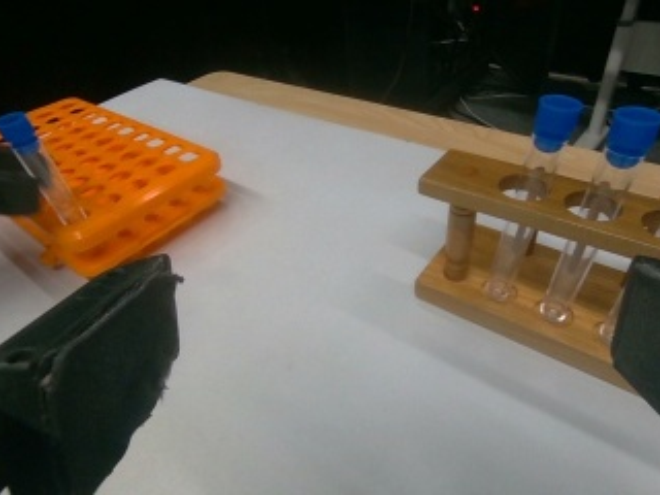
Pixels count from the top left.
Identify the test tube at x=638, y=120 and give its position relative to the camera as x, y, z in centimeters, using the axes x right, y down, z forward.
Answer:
(10.6, -4.6, 16.3)
